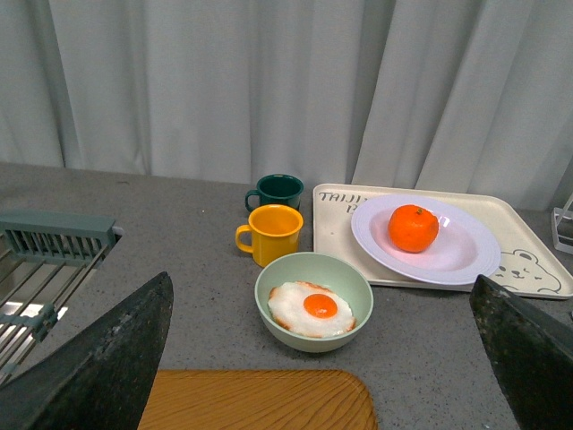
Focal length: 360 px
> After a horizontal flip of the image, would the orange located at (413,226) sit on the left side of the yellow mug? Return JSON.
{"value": "yes"}
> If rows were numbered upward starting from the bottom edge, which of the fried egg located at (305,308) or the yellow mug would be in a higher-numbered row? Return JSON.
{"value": "the yellow mug"}
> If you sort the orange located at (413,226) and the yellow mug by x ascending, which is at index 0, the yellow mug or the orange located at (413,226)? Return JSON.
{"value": "the yellow mug"}
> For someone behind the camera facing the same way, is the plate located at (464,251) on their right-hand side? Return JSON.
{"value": "yes"}
